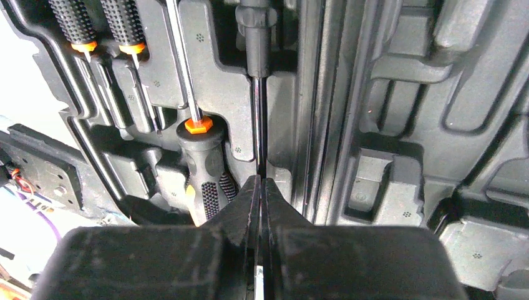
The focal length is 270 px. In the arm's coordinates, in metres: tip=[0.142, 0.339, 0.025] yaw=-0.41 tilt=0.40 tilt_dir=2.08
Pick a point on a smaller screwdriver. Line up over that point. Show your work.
Smaller screwdriver: pixel (70, 12)
Going straight down, the gripper lands at: (260, 181)
Error right in the picture: about -0.081 m
Error up in the picture: about 0.083 m
Picture right, in the arm's axes = (cos(yaw), sin(yaw)) = (cos(-0.41), sin(-0.41)) = (0.917, -0.399)
Picture up, in the arm's axes = (-sin(yaw), cos(yaw)) = (0.399, 0.917)
Move = error right * picture right + error up * picture up = -0.081 * (0.917, -0.399) + 0.083 * (0.399, 0.917) = (-0.041, 0.108) m
Target = tip + move = (0.142, 0.339) + (-0.041, 0.108) = (0.101, 0.447) m
Length of the move = sqrt((-0.041)^2 + 0.108^2) = 0.116 m
Lined up already (within 0.02 m)? 0.116 >= 0.02, so no
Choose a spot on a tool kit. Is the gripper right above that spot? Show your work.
Tool kit: pixel (349, 98)
Going straight down, the gripper lands at: (260, 181)
Error right in the picture: about 0.037 m
Error up in the picture: about 0.060 m
Picture right, in the arm's axes = (cos(yaw), sin(yaw)) = (cos(-0.41), sin(-0.41)) = (0.917, -0.399)
Picture up, in the arm's axes = (-sin(yaw), cos(yaw)) = (0.399, 0.917)
Move = error right * picture right + error up * picture up = 0.037 * (0.917, -0.399) + 0.060 * (0.399, 0.917) = (0.058, 0.040) m
Target = tip + move = (0.142, 0.339) + (0.058, 0.040) = (0.200, 0.379) m
Length of the move = sqrt(0.058^2 + 0.040^2) = 0.070 m
Lined up (within 0.02 m)? 0.070 >= 0.02, so no
